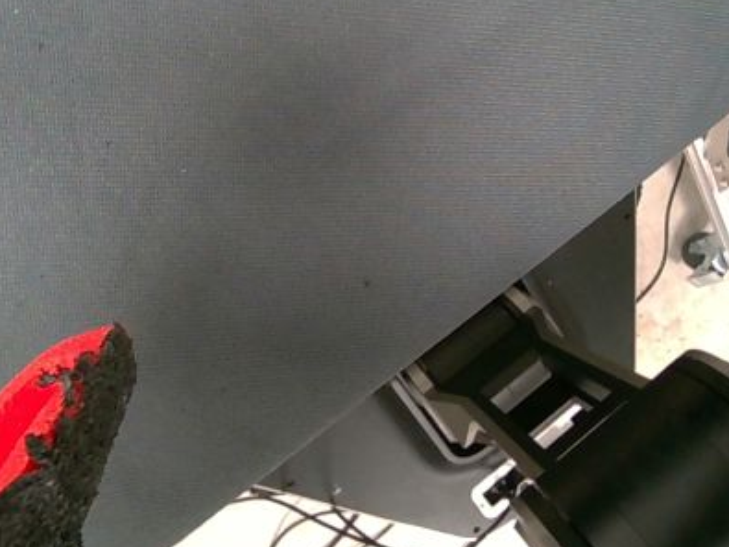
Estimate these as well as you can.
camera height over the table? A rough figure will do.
~16 centimetres

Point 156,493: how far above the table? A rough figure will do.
~0 centimetres

